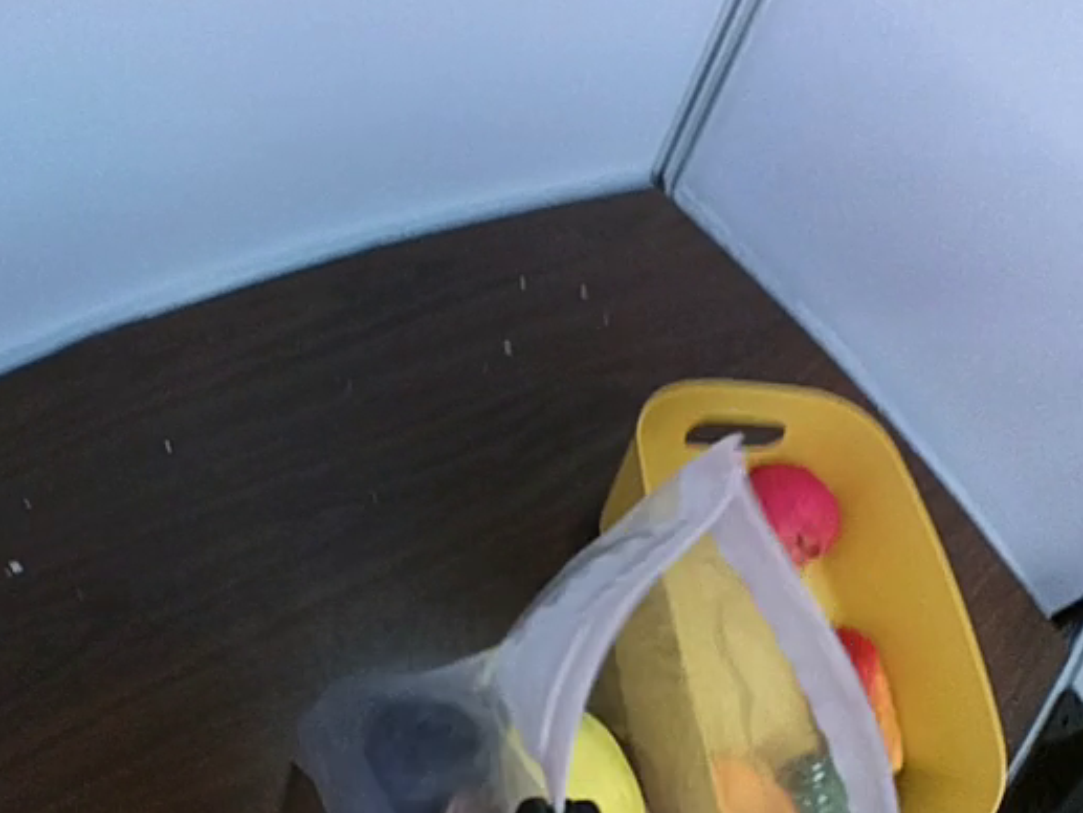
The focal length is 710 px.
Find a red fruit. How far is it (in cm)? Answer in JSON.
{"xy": [799, 506], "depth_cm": 48.2}
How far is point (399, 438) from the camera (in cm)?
50.4
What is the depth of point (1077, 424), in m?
0.544
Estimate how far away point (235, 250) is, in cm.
54.4
